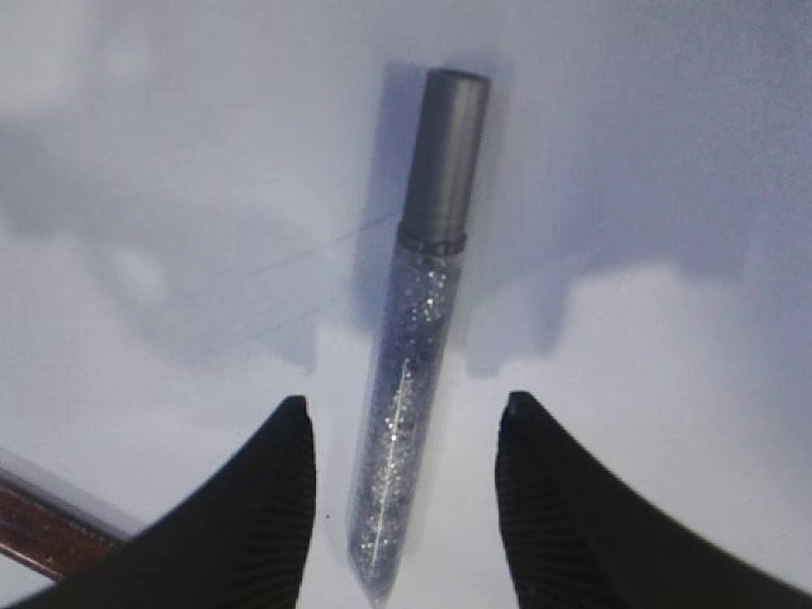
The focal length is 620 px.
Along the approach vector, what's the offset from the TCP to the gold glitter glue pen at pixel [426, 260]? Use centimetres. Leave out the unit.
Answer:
1.4
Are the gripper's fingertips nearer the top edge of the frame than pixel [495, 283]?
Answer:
no
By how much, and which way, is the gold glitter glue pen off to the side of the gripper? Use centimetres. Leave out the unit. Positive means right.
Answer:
0.5
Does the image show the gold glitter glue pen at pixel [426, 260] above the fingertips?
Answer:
yes
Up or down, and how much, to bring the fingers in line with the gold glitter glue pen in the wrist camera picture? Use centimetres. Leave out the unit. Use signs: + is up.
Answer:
2.6
